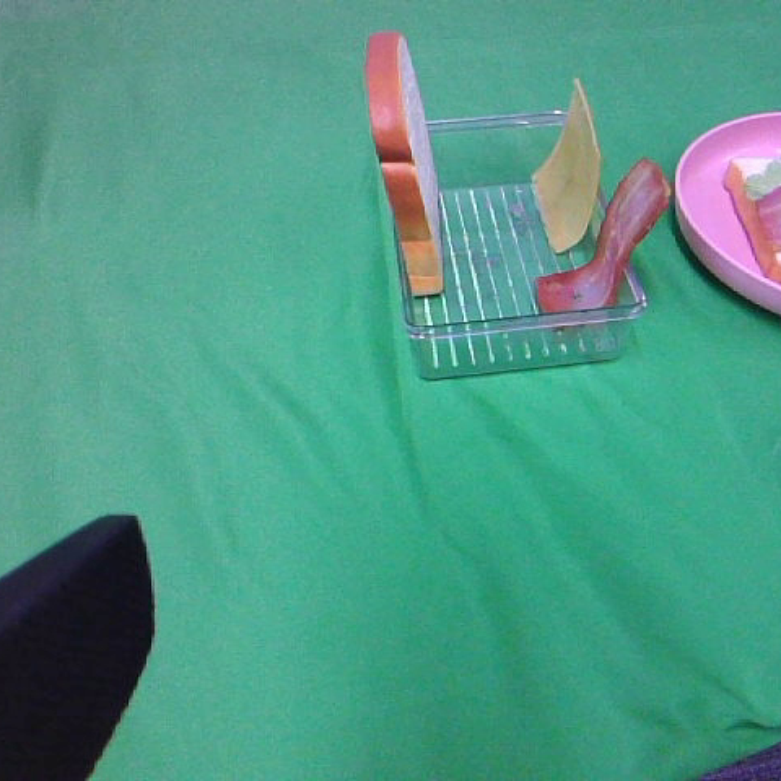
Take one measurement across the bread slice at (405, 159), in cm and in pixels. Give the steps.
Physical size ~ 15.3 cm
Edge pixels: (380, 33), (432, 293)
Size in pixels = sqrt((432 - 380)**2 + (293 - 33)**2) = 265 px
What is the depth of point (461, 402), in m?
0.45
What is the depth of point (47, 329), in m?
0.48
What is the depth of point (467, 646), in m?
0.36
